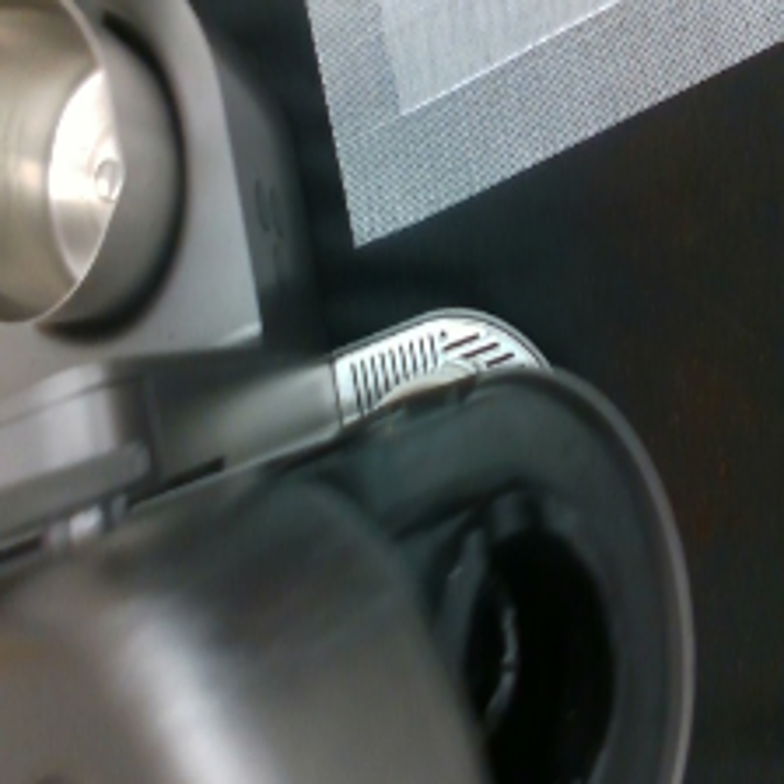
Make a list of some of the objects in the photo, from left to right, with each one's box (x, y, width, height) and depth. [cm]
1. stainless steel cup: [0, 0, 178, 322]; 42.7 cm
2. gray woven placemat: [308, 0, 476, 245]; 49.1 cm

